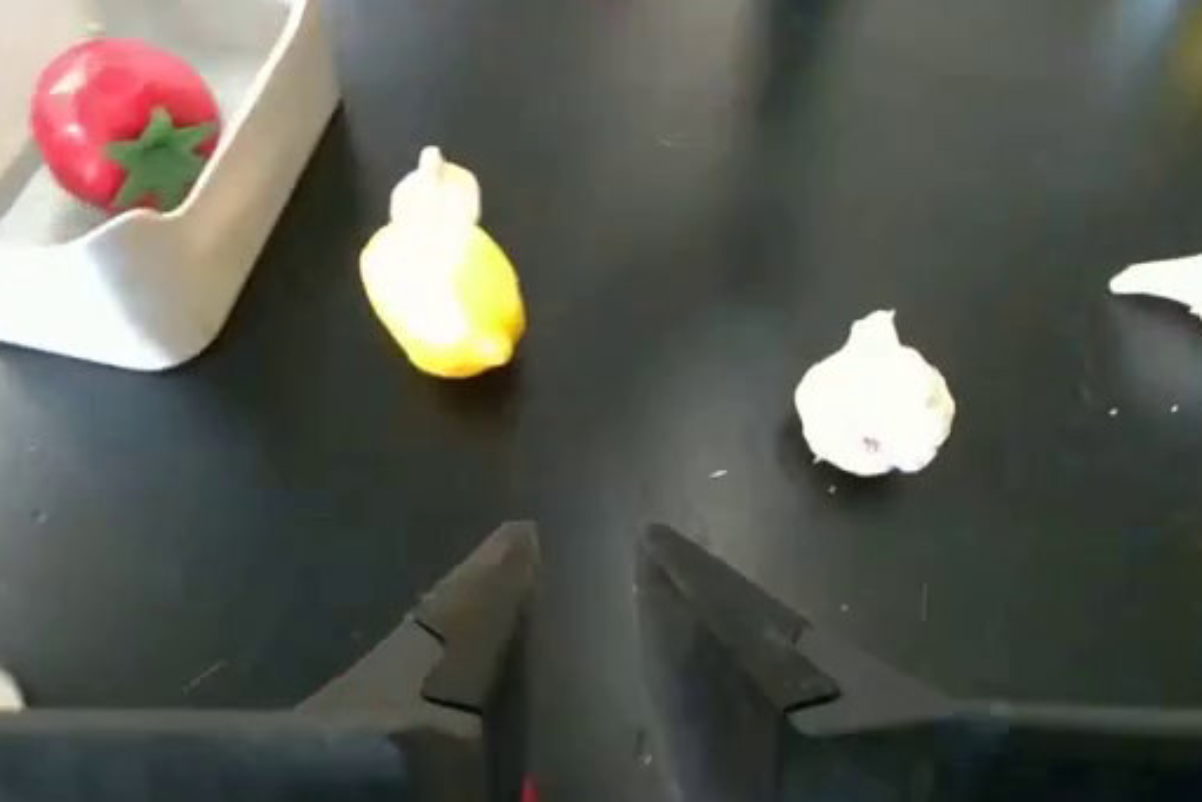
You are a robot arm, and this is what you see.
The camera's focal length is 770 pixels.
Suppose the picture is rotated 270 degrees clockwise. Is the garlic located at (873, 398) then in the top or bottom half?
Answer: top
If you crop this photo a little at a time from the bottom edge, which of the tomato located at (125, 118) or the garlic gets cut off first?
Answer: the garlic
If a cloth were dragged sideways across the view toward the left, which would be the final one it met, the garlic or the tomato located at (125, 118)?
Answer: the tomato
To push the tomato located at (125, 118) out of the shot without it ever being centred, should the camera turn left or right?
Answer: right
